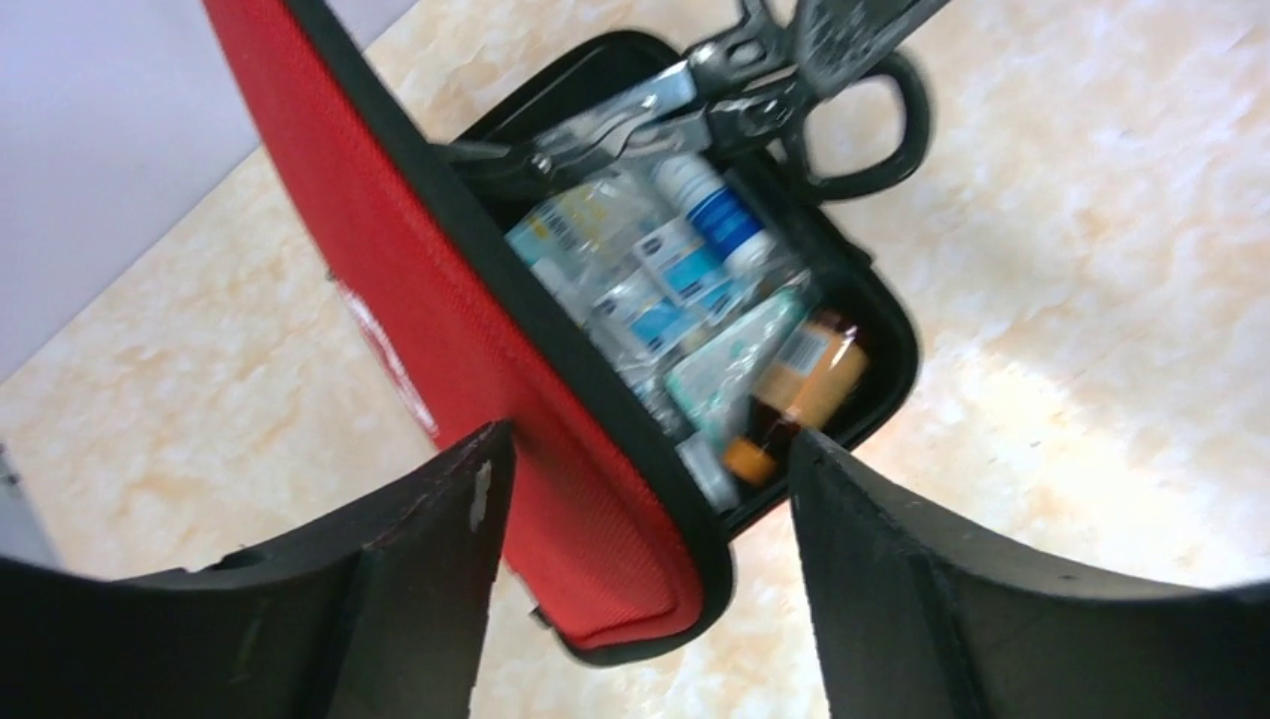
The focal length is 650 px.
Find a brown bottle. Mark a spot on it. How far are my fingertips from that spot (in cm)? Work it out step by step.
Where the fingertips would meet: pixel (645, 443), depth ≈ 14.9 cm
Brown bottle: pixel (809, 381), depth ≈ 33.1 cm
Forward = object depth - fingertip depth = 33.1 - 14.9 = 18.2 cm
Right of the fingertips ≈ 8.4 cm
Down from the fingertips ≈ -0.8 cm
Distance = √(forward² + right² + down²) = √(18.2² + 8.4² + (-0.8)²) = 20.1 cm
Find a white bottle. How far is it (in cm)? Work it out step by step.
Position in the image: (689, 183)
Opposite edges: (695, 227), (734, 194)
Span in pixels = √((734 - 695)² + (227 - 194)²) = 51 px
Real span ≈ 2.8 cm
Depth = focal length · real span / span in pixels = 650 · 2.8 / 51 = 35.7 cm
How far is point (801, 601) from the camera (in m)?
0.37
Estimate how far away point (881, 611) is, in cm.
8.7
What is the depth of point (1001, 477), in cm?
36.1
